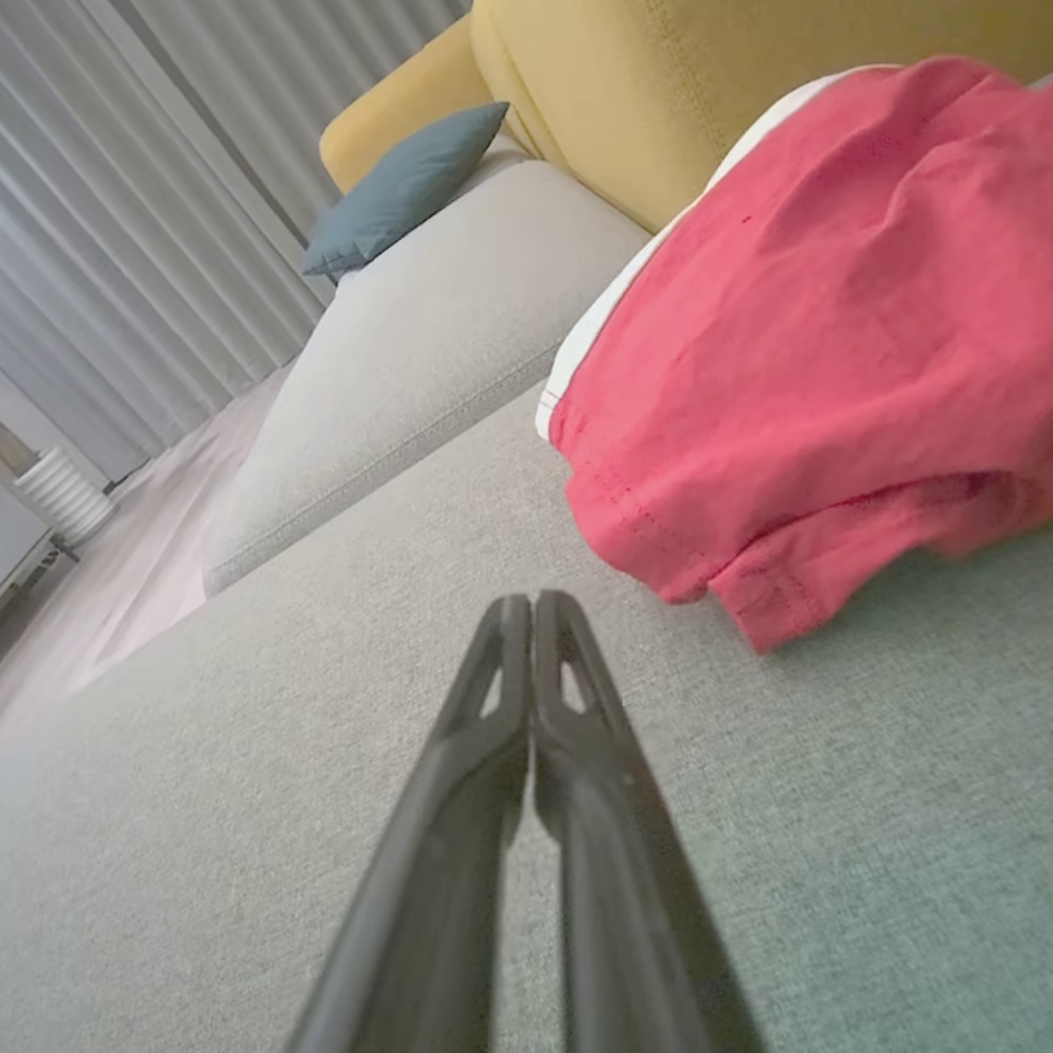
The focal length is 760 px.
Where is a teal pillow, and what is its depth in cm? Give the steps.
Pixel: (423, 168)
Edges: (321, 273), (490, 104)
Apparent span = sqrt((490 - 321)^2 + (273 - 104)^2) = 239 px
Physical span: about 54.9 cm
Distance from the camera = focal length * physical span / apparent span = 760 * 54.9 / 239 = 174.6 cm
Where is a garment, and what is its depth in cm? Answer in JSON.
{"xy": [988, 276], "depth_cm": 17.0}
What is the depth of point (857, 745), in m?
0.17
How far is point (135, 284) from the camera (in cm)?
362.0
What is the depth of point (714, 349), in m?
0.20
